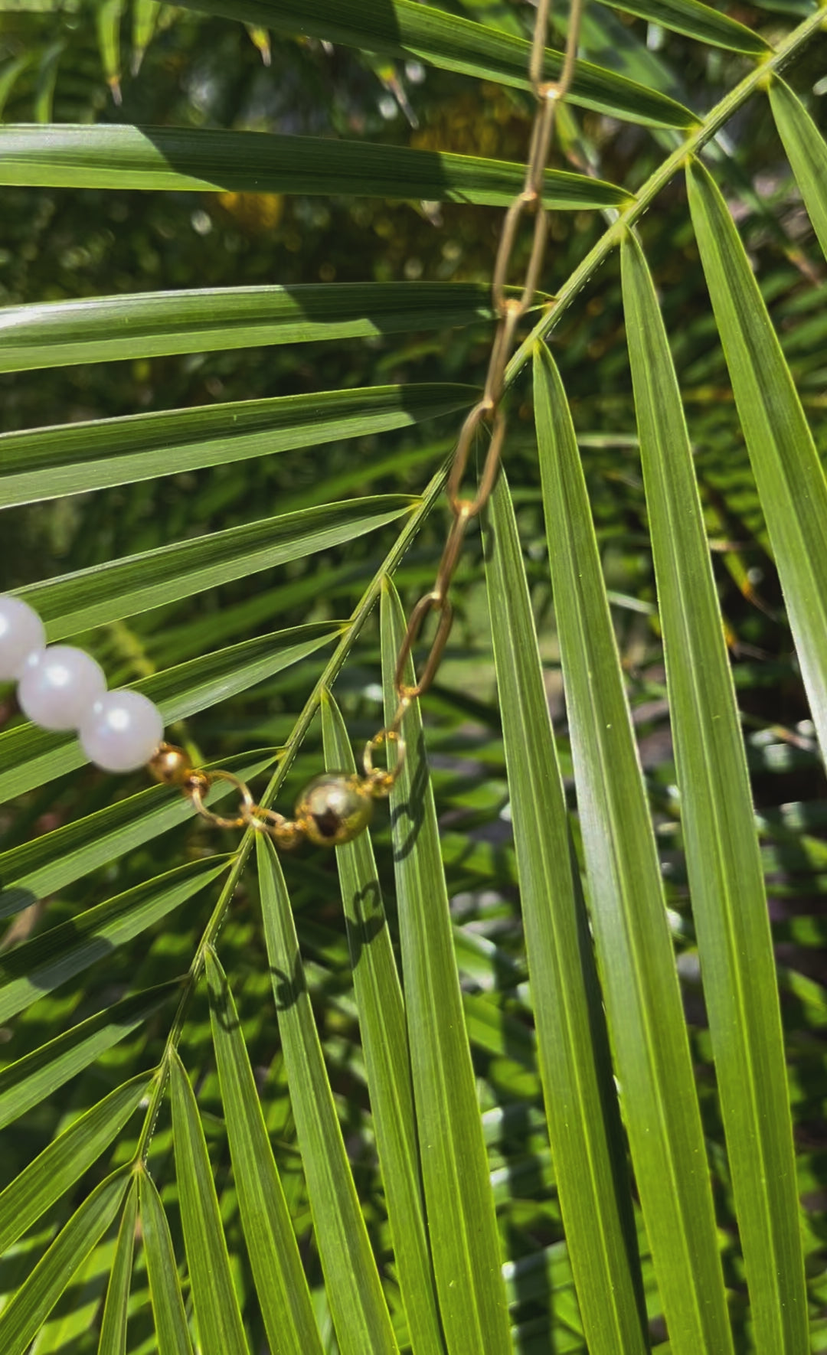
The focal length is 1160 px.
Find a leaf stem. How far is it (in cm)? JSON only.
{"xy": [269, 798], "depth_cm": 13.2}
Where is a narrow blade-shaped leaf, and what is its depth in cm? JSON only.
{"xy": [205, 565], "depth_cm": 12.6}
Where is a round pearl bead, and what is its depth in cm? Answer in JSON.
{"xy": [60, 686], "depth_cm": 11.9}
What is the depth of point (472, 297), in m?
0.13
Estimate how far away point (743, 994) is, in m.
0.11
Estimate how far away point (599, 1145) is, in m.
0.11
